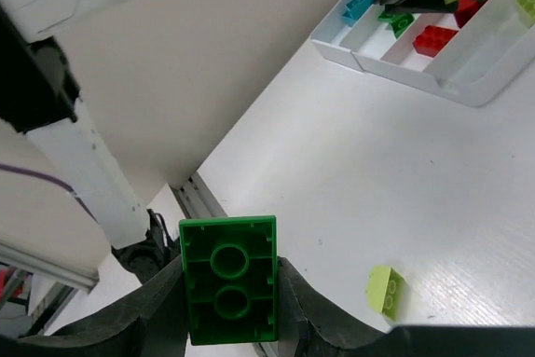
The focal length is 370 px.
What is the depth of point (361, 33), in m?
0.584
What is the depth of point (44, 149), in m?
0.382
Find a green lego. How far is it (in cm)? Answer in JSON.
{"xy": [227, 253], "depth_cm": 12.4}
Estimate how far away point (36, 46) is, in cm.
32.3
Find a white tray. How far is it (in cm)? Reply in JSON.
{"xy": [488, 51], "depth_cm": 43.0}
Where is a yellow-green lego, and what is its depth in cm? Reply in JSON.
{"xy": [385, 285], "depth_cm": 35.3}
